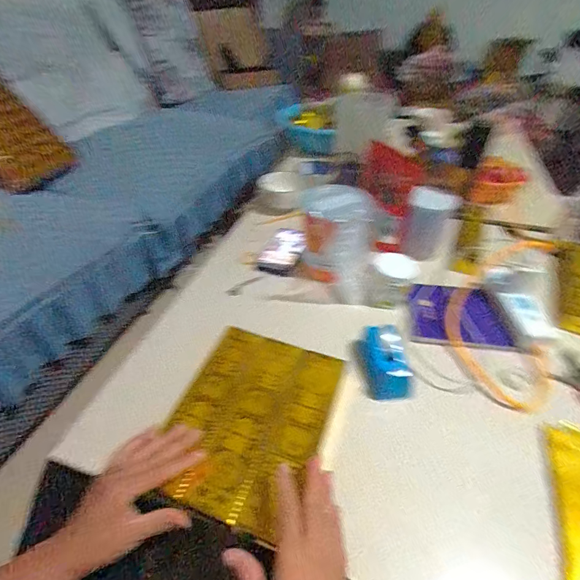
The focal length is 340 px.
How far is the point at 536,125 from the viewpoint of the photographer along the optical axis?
6.578ft

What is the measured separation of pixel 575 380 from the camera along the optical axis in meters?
0.54

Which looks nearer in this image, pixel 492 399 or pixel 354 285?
pixel 492 399

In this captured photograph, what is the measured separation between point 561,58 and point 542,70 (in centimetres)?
8.9

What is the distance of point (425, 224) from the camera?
2.383ft

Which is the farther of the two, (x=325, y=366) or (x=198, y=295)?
(x=198, y=295)

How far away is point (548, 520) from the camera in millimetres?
407

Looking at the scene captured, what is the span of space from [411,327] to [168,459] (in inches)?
17.67

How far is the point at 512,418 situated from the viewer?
48.7cm

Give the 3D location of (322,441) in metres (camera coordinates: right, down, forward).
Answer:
(0.042, 0.195, 0.440)

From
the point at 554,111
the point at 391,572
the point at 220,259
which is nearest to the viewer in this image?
the point at 391,572

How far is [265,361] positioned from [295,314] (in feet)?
0.55

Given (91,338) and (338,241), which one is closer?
(91,338)

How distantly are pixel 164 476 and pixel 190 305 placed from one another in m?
0.33

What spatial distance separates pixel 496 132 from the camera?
3.957 feet

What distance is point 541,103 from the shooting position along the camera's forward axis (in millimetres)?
1972

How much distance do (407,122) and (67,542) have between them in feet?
5.16

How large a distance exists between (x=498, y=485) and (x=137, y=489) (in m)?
0.44

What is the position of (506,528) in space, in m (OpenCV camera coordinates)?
(0.259, 0.285, 0.407)

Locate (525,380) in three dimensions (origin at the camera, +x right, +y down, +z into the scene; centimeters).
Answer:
(37.3, 14.3, 53.9)

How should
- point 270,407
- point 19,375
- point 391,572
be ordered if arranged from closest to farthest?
point 391,572
point 270,407
point 19,375

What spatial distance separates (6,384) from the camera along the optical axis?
0.53m

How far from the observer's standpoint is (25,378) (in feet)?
1.76
